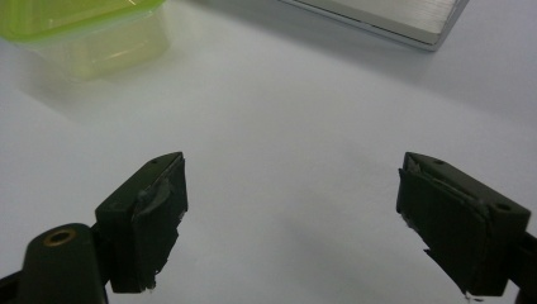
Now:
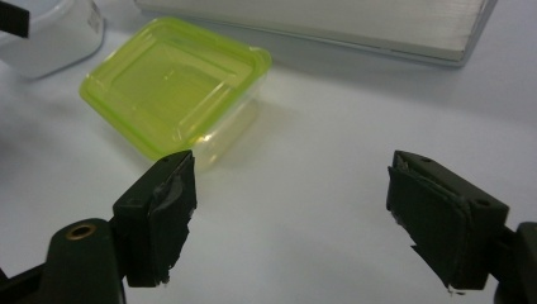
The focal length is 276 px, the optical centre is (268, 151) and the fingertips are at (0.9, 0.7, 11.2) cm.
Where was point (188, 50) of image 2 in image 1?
out of view
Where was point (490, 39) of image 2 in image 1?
[461, 32]
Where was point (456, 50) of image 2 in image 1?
[432, 32]
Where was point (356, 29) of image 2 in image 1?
out of view
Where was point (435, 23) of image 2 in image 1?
[415, 5]
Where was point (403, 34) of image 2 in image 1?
[384, 11]
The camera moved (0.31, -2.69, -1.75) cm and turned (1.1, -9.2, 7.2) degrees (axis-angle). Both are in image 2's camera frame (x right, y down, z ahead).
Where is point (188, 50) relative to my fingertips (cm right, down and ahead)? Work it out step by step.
Same point in image 1: out of view, so can't triangulate
Estimated depth ≈ 25.4 cm
Right of the camera = (x − centre x) × depth / focal length = (188 − 268) × 25.4 / 276 = -7.4 cm
Down from the camera = (y − centre y) × depth / focal length = (50 − 151) × 25.4 / 276 = -9.3 cm
Offset = (right, down, depth) − fingertips = (-7.4, -9.3, 25.4) − (0.9, 0.7, 11.2) = (-8.3, -10.0, 14.2) cm
Would the fingertips close on that exact spot? no
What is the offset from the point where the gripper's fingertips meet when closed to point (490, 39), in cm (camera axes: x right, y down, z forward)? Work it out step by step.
Same point in image 1: (461, 32)
Lens distortion: small
Corrected for the turn = (461, 32) rotated by (-1.1, 9.2, -7.2) degrees = (514, -6)
Disparity in y = -6 − 39 = -45 px
Pixels from centre = -6 − 151 = -157 px
Depth = (focal length × move down − pixels from centre × move ahead) / disparity = (276 × (-2.69) − (-157) × (-1.75)) / (-45) = (-742.44 − 274.75) / (-45) = -1017.19 / (-45) = 22.6 cm
Right of the camera ≈ 18.4 cm
Down from the camera ≈ -9.3 cm
Offset = (right, down, depth) − fingertips = (18.4, -9.3, 22.6) − (0.9, 0.7, 11.2) = (17.5, -10.0, 11.4) cm
Would the fingertips close on that exact spot? no
